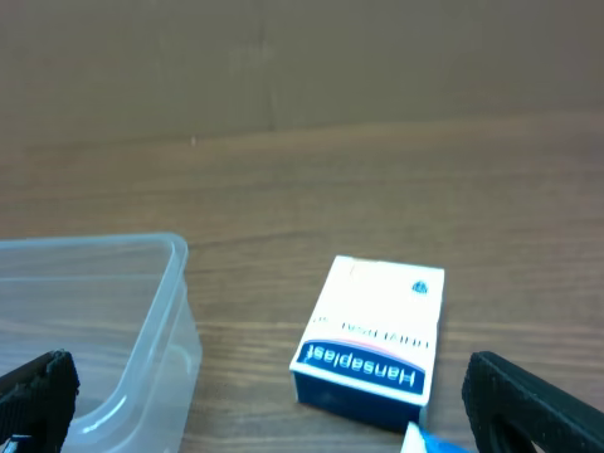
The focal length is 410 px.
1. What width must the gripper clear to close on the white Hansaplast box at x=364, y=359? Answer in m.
0.08 m.
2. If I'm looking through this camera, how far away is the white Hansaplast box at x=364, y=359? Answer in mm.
242 mm.
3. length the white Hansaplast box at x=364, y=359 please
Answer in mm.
111 mm.
